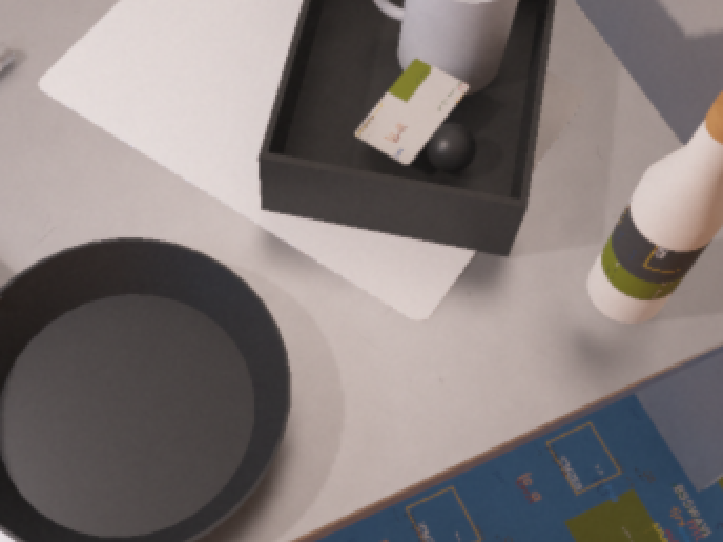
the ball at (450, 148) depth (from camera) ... 31.9 inches
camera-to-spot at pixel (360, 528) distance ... 64.6 inches
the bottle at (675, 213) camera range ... 26.2 inches
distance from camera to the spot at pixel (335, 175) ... 29.7 inches
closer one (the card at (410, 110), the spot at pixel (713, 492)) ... the card at (410, 110)
